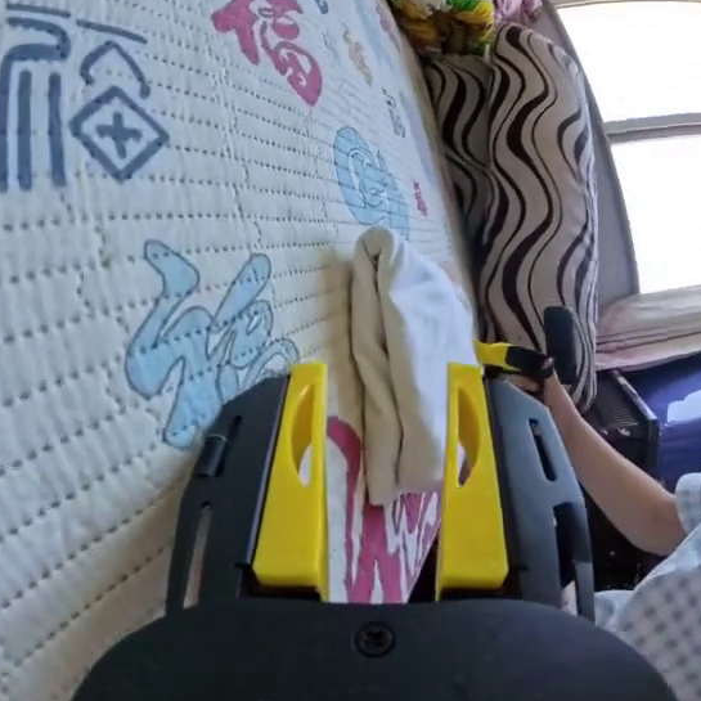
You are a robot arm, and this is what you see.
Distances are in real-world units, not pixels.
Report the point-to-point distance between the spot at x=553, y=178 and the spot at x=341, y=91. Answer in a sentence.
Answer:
The spot at x=553, y=178 and the spot at x=341, y=91 sit about 60.2 centimetres from each other.
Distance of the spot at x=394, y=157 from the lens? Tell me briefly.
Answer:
The spot at x=394, y=157 sits 34.0 centimetres from the camera.
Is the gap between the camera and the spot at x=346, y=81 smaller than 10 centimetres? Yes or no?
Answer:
no
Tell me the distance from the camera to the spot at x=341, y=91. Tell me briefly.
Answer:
The scene depth at the spot at x=341, y=91 is 24.3 centimetres.
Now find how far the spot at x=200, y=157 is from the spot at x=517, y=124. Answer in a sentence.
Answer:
As the crow flies, the spot at x=517, y=124 to the spot at x=200, y=157 is 79.0 centimetres.
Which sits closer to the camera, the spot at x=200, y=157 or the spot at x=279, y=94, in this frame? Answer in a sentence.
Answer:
Between the spot at x=200, y=157 and the spot at x=279, y=94, the one that comes first in depth is the spot at x=200, y=157.
